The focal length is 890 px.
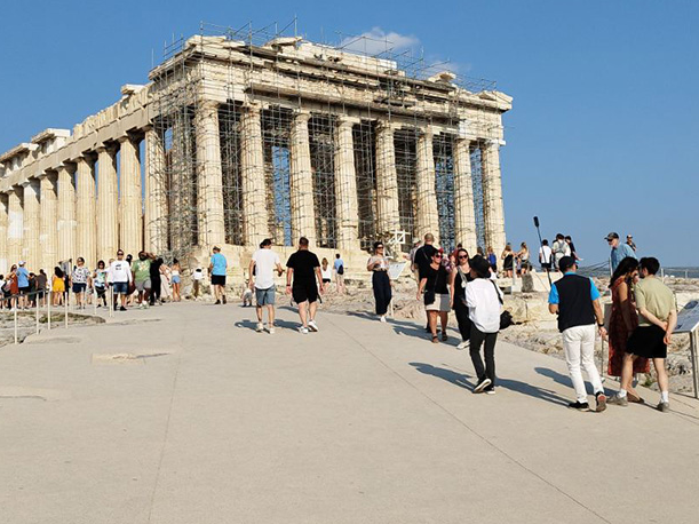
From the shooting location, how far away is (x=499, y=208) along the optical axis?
45.2 metres

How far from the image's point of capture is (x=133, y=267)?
26841mm

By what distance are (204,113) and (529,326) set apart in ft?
68.4

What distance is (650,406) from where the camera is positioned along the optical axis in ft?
32.1

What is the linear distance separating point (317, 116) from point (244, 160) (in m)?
4.54

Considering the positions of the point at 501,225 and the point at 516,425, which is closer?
the point at 516,425

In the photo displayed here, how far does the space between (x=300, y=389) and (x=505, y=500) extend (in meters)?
4.45

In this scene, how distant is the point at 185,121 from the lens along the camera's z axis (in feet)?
115

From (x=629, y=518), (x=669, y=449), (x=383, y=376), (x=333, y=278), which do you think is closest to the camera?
(x=629, y=518)

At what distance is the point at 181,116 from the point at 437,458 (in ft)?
102

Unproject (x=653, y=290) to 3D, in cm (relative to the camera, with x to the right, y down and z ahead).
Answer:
(326, 30, 957)

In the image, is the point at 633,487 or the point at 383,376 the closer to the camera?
the point at 633,487

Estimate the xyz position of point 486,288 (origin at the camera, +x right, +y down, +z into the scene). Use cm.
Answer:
(164, 32, 1063)

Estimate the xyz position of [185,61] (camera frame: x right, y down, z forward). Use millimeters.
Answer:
(-6544, -8025, 35395)

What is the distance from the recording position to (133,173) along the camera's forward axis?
39.2 m

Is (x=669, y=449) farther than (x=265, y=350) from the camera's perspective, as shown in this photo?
No

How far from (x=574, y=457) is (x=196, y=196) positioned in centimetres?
3087

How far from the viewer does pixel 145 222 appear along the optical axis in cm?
3983

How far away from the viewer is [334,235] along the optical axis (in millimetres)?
41975

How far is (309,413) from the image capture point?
8.76 m

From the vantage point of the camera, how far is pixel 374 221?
4204 centimetres

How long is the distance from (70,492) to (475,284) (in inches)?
236

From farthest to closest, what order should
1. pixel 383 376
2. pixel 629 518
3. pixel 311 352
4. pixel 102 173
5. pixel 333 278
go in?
1. pixel 102 173
2. pixel 333 278
3. pixel 311 352
4. pixel 383 376
5. pixel 629 518
